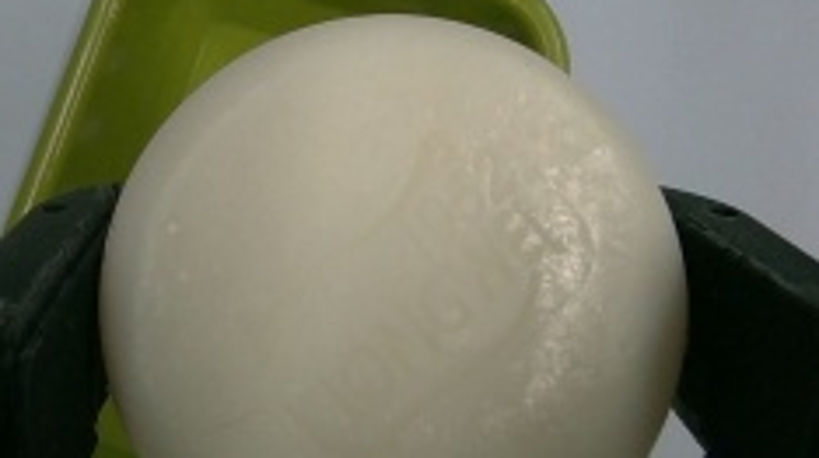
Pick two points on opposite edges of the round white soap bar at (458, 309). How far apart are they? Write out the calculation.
Physical size ~ 6.1 cm
Edges: (103, 309), (684, 309)
Size in the image = 684 - 103 = 581 px
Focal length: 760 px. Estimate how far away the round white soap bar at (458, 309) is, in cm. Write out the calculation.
Depth = focal length * physical size / size in the image = 760 * 6.1 / 581 = 8.0 cm
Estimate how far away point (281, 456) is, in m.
0.074
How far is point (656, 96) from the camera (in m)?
0.184
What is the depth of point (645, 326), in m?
0.077
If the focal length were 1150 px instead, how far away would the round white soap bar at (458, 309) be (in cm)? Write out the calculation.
Depth = focal length * physical size / size in the image = 1150 * 6.1 / 581 = 12.1 cm
